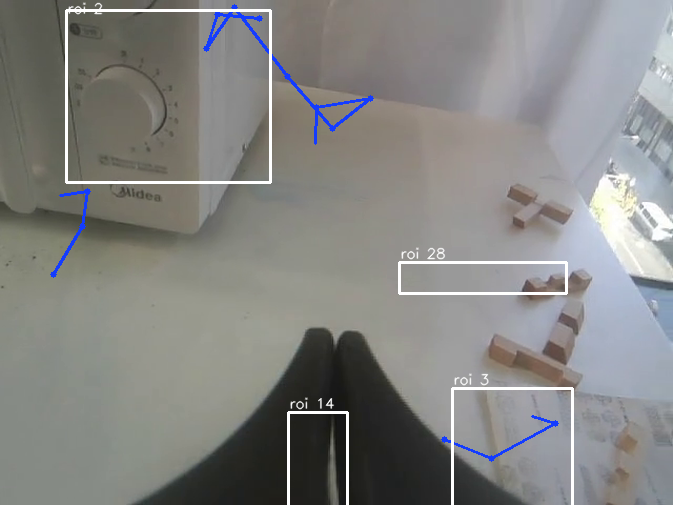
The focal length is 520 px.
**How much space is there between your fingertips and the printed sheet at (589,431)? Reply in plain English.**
My estimate: 0.244 m.

